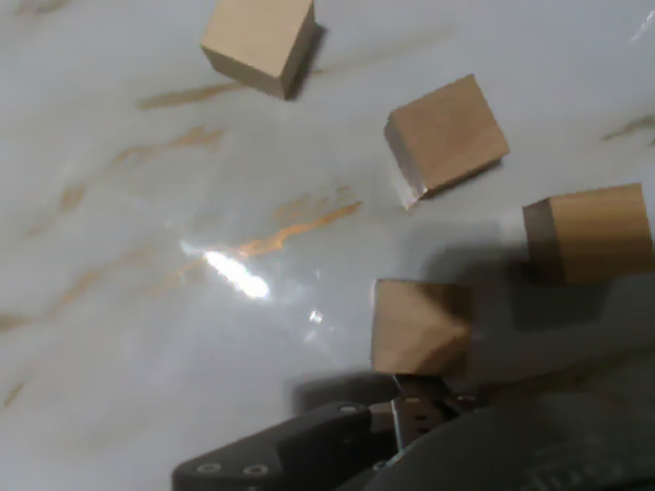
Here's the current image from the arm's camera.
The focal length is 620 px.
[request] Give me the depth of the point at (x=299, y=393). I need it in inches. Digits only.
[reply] 7.8
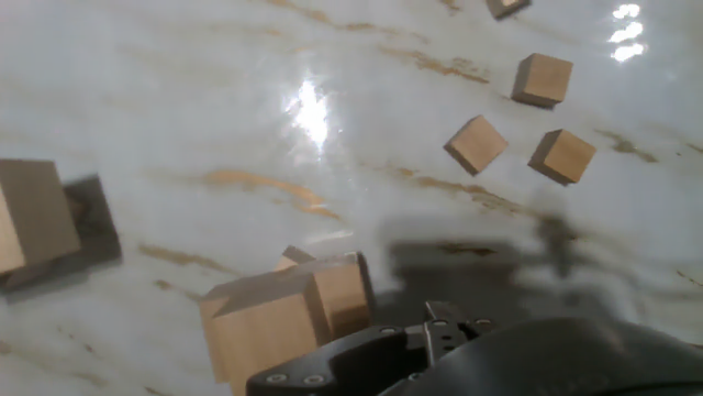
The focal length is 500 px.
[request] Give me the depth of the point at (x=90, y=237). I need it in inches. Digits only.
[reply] 15.7
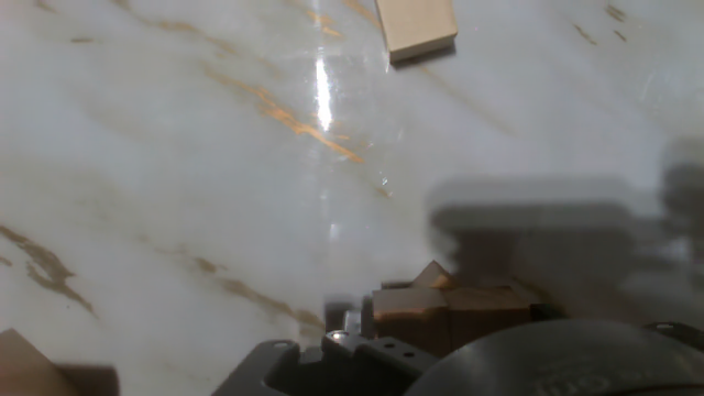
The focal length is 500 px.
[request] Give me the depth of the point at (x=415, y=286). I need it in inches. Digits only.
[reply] 9.9
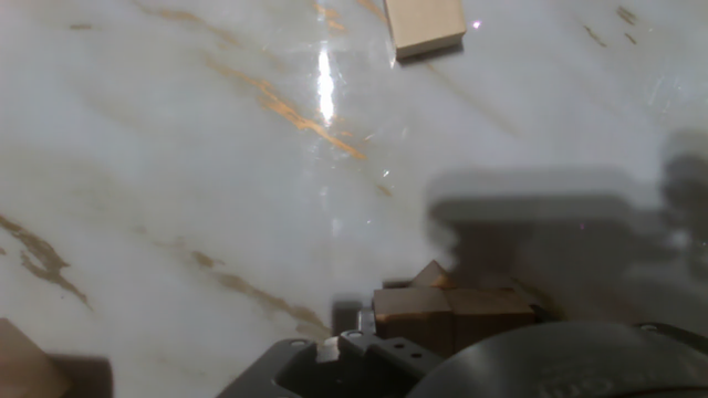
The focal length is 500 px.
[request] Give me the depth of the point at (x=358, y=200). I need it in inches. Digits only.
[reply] 9.6
